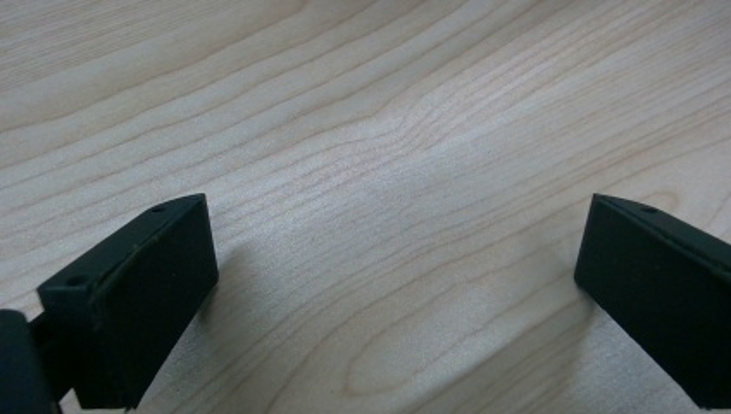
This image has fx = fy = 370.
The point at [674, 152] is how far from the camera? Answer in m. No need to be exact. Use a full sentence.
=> The distance between the lens and the point at [674, 152] is 0.12 metres.
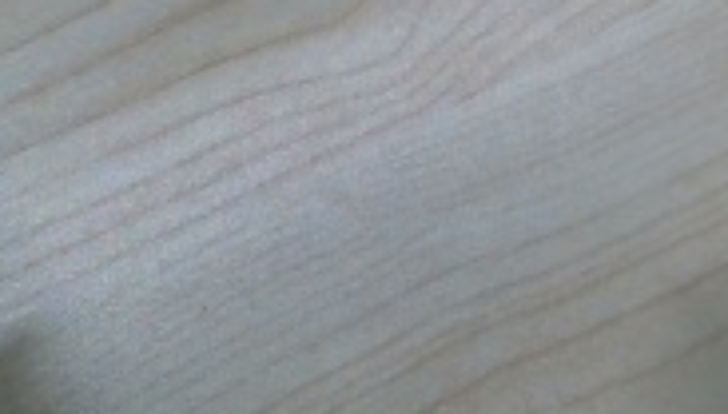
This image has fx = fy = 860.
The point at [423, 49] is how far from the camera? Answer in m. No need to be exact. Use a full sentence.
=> The distance between the lens and the point at [423, 49] is 0.12 metres.
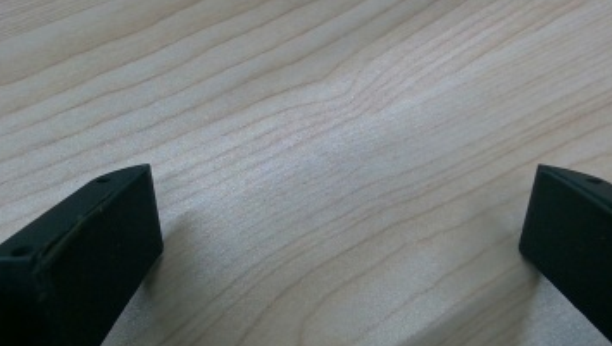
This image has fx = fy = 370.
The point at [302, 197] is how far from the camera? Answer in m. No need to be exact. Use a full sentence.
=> The distance between the lens and the point at [302, 197] is 0.11 metres.
